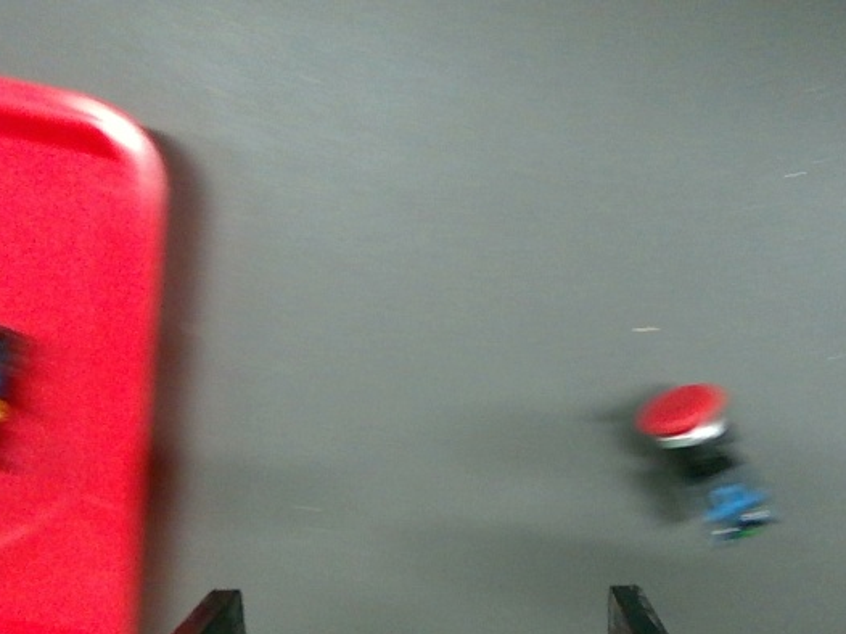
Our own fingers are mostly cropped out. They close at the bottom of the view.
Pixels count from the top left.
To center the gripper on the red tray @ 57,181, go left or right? Left, that's it.
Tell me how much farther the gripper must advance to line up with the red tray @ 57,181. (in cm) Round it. 17cm more.
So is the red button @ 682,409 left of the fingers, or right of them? Looks like right.
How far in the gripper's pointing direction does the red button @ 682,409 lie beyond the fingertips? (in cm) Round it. Still 15cm.
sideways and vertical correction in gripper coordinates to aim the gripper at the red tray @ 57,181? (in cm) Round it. The gripper should go 20cm left and 16cm up.
